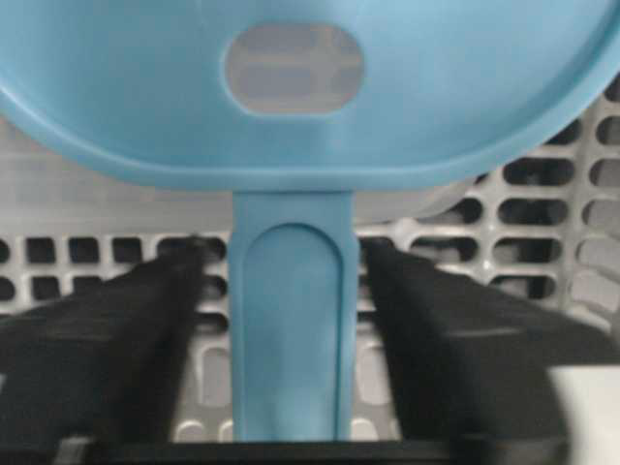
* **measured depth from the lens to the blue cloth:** Blue cloth not found
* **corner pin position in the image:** Corner pin not found
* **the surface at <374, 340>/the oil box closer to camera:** Oil box not found
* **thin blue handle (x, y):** <292, 321>
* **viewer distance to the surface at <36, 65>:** 107 mm
